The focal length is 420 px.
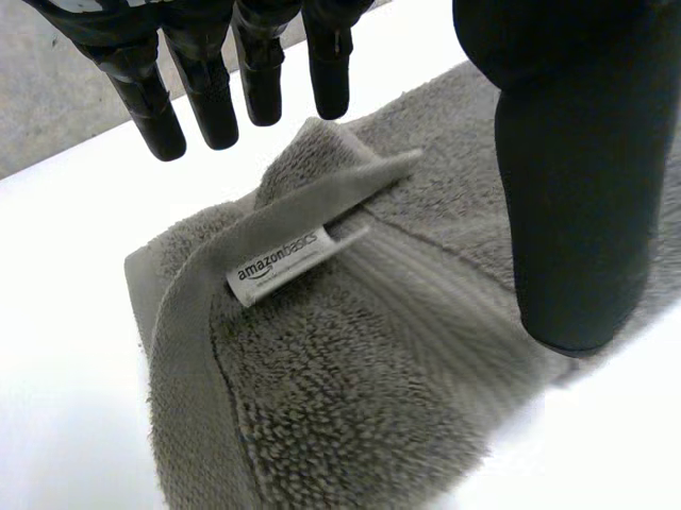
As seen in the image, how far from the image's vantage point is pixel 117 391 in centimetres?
24.0

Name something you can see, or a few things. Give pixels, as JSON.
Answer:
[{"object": "small white label", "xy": [279, 265]}]

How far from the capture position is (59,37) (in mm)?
445

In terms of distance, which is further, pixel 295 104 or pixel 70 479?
pixel 295 104

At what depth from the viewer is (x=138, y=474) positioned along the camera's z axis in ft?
0.677

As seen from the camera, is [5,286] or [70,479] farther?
[5,286]

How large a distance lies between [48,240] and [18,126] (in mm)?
193

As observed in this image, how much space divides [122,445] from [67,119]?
419mm

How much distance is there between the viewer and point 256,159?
384 mm

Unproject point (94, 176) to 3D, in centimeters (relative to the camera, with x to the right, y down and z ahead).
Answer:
(-25.4, -8.4, 42.5)

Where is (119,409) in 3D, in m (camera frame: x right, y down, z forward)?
(-0.124, 0.085, 0.231)

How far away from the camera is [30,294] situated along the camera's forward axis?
0.308 meters

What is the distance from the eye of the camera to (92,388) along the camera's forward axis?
0.243 meters

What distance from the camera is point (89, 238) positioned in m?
0.347

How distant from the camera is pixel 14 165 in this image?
0.465 meters

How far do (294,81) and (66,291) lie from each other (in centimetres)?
33.8

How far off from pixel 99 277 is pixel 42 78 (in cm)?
29.2

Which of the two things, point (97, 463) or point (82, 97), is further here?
point (82, 97)
